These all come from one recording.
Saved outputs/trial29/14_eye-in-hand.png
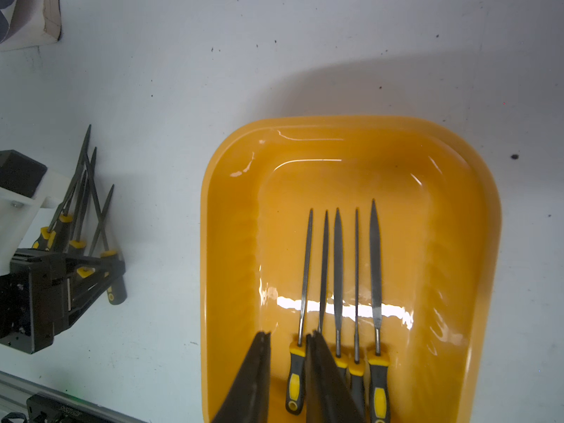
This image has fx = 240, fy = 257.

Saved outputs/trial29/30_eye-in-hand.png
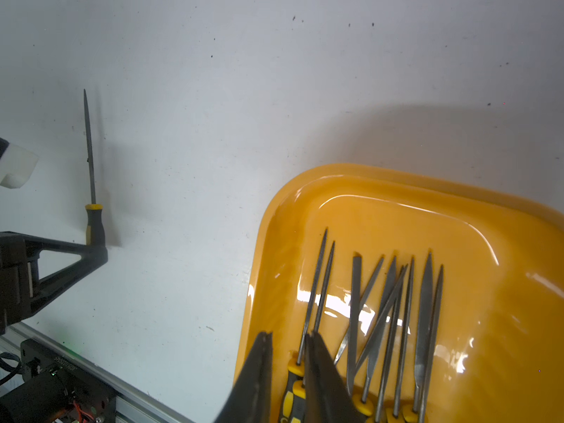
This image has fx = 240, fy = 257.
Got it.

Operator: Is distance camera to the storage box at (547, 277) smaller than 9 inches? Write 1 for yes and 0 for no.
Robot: 1
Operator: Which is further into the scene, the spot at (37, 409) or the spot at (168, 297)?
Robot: the spot at (37, 409)
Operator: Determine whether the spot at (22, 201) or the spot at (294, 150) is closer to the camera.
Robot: the spot at (294, 150)
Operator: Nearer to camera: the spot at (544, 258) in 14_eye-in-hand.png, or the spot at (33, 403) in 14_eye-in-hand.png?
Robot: the spot at (544, 258) in 14_eye-in-hand.png
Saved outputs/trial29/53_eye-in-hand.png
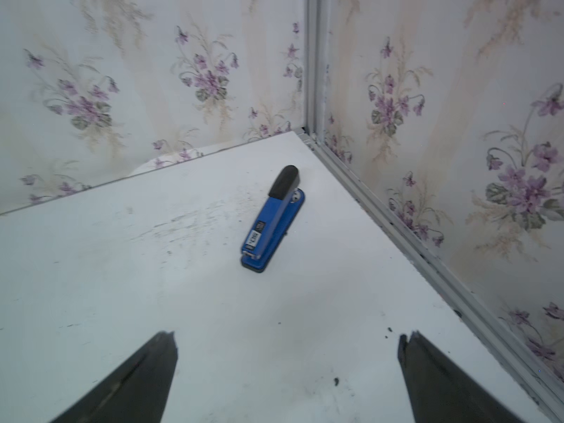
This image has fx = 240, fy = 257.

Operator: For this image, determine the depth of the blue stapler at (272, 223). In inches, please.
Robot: about 12.8 inches
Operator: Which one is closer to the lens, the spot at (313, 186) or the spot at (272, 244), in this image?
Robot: the spot at (272, 244)
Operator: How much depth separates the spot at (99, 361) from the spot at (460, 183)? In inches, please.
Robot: about 2.1 inches
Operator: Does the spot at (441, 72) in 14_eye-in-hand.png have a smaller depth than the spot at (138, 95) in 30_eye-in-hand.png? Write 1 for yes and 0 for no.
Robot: 1
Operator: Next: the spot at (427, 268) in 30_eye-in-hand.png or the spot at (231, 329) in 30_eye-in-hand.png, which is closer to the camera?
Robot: the spot at (427, 268) in 30_eye-in-hand.png
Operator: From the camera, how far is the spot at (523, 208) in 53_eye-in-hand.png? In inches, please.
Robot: about 10.0 inches
